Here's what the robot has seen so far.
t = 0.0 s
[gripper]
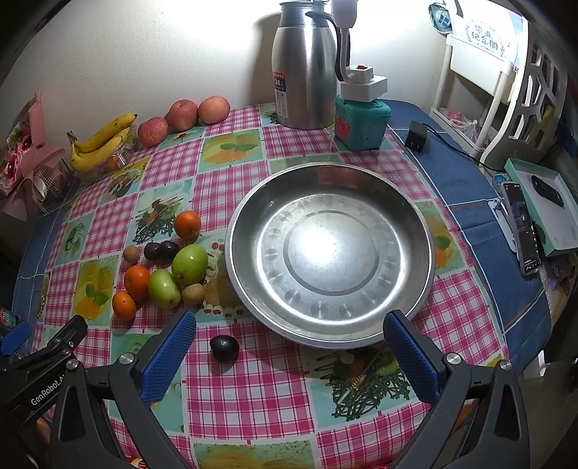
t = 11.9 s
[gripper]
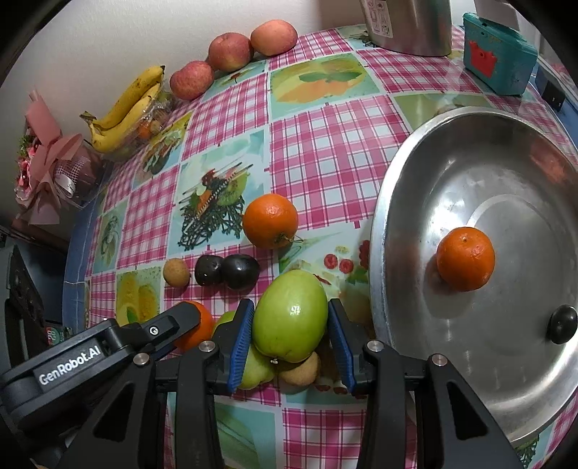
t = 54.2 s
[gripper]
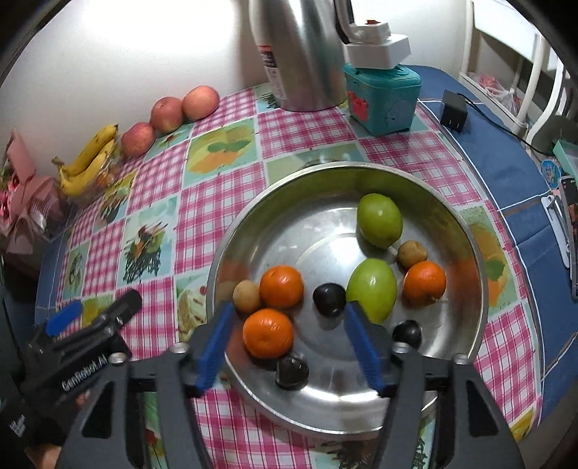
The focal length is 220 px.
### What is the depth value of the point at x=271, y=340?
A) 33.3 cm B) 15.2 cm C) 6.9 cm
B

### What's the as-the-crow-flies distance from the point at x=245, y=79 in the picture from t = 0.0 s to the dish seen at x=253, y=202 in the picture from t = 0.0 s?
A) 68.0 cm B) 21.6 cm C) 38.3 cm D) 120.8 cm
C

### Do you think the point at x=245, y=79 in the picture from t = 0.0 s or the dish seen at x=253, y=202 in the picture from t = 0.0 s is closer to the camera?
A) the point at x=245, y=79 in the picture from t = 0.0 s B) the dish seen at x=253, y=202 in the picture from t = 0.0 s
B

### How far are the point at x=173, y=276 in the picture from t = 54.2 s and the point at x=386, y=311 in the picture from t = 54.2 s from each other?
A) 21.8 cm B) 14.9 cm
A

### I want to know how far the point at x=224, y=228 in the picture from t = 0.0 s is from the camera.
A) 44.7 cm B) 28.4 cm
B

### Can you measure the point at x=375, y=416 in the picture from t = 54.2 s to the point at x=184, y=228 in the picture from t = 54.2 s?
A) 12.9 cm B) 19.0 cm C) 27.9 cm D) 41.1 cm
C

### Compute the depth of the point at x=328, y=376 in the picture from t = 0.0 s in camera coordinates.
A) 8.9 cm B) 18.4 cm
B

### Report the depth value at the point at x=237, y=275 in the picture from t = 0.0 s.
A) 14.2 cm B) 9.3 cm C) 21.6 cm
C

